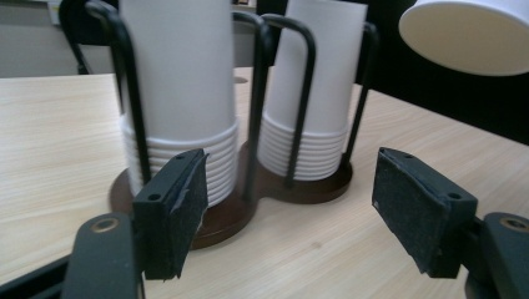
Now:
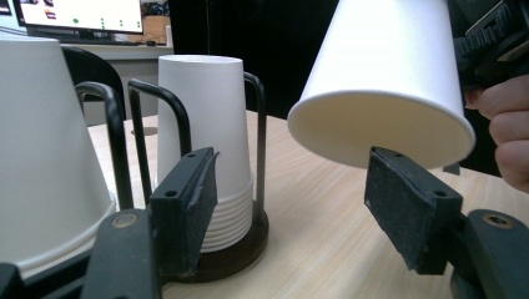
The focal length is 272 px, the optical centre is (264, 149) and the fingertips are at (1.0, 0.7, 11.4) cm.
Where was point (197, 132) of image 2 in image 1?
[316, 68]
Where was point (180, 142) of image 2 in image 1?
[304, 73]
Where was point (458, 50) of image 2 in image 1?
out of view
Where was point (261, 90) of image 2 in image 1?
[376, 38]
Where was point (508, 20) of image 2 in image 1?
out of view
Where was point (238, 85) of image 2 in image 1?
[358, 28]
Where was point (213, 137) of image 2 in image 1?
[328, 74]
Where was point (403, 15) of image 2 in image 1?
out of view
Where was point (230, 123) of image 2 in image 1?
[344, 64]
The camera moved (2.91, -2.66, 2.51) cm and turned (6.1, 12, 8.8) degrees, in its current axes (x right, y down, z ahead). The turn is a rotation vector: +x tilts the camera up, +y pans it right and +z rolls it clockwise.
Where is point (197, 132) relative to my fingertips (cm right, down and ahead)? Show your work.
Same point in image 1: (316, 68)
Lens distortion: small
Without the rotation = (316, 68) rotated by (-6.1, -12, -8.8) degrees = (248, 97)
Parallax in x = 248 - 197 = 51 px
Pixels from centre = 248 - 264 = -16 px
Depth = (focal length * move right - pixels from centre * move ahead) / parallax = (272 * 2.91 - (-16) * 2.51) / 51 = (791.52 - (-40.16)) / 51 = 831.68 / 51 = 16.3 cm
Right of the camera = (x - centre x) * depth / focal length = (197 - 264) * 16.3 / 272 = -4.0 cm
Down from the camera = (y - centre y) * depth / focal length = (132 - 149) * 16.3 / 272 = -1.0 cm
From the fingertips = (right, down, depth) - fingertips = (-4.0, -1.0, 16.3) - (1.0, 0.7, 11.4) = (-5.0, -1.7, 4.9) cm
Between the fingers? no
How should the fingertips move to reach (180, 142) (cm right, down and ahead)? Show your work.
Same point in image 1: (304, 73)
Lens distortion: small
Without the rotation = (304, 73) rotated by (-6.1, -12, -8.8) degrees = (237, 103)
Parallax in x = 237 - 180 = 57 px
Pixels from centre = 237 - 264 = -27 px
Depth = (focal length * move right - pixels from centre * move ahead) / parallax = (272 * 2.91 - (-27) * 2.51) / 57 = (791.52 - (-67.77)) / 57 = 859.29 / 57 = 15.1 cm
Right of the camera = (x - centre x) * depth / focal length = (180 - 264) * 15.1 / 272 = -4.7 cm
Down from the camera = (y - centre y) * depth / focal length = (142 - 149) * 15.1 / 272 = -0.4 cm
From the fingertips = (right, down, depth) - fingertips = (-4.7, -0.4, 15.1) - (1.0, 0.7, 11.4) = (-5.7, -1.1, 3.7) cm
Between the fingers? no
